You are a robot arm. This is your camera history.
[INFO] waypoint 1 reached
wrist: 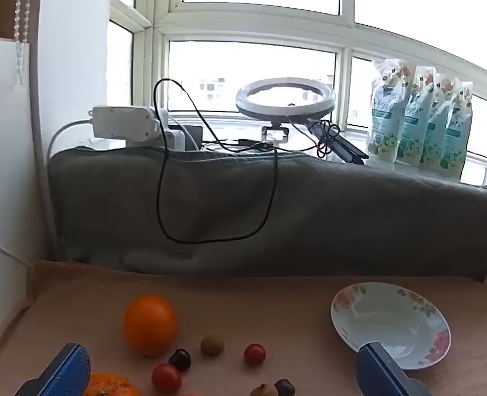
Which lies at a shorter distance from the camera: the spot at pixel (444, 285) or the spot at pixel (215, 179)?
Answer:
The spot at pixel (215, 179).
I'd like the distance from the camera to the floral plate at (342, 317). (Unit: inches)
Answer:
Approx. 15.2in.
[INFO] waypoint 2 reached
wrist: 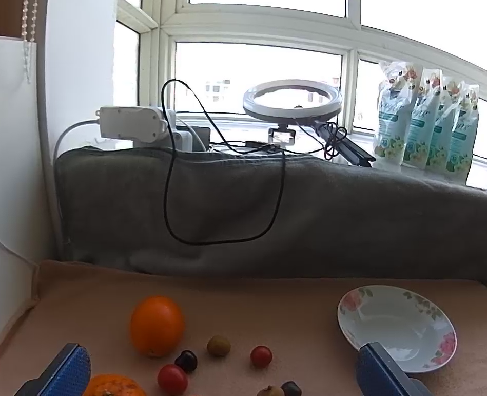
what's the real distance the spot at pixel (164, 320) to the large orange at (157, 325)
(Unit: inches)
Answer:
Approx. 0.4in.
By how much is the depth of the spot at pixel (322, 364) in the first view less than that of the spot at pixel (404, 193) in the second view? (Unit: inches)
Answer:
4.4in.
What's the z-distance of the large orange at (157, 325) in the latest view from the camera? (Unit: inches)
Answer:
Approx. 12.5in.
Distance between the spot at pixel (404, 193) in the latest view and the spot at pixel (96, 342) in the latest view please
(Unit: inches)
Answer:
Approx. 19.1in.
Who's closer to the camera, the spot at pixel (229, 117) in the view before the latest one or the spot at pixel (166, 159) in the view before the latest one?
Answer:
The spot at pixel (166, 159) in the view before the latest one.
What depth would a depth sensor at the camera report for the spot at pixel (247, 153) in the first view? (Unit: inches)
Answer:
Approx. 18.6in.
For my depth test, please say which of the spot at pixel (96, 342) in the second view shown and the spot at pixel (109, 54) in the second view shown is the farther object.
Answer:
The spot at pixel (109, 54) in the second view shown.
